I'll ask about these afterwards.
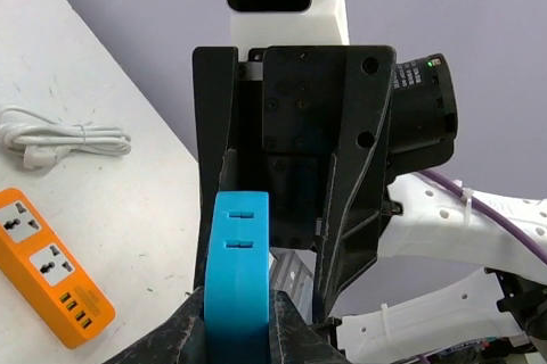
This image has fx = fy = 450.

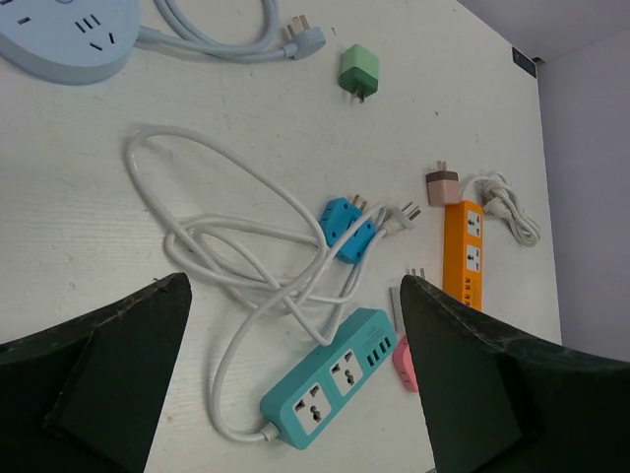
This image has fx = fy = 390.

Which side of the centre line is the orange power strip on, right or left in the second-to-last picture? Left.
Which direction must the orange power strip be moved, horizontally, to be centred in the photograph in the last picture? Left.
